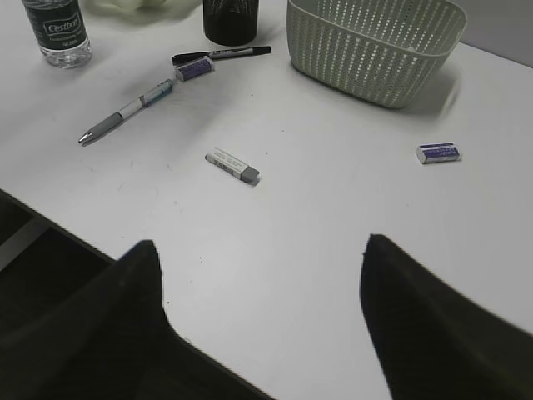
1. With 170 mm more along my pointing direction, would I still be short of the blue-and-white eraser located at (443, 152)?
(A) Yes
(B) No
A
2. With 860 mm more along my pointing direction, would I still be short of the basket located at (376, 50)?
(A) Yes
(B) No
B
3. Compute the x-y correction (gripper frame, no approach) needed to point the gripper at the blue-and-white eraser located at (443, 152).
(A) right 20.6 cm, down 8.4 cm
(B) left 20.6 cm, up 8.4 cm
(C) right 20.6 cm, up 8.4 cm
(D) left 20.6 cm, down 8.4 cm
A
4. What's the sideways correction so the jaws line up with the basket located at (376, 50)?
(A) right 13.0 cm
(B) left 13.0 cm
A
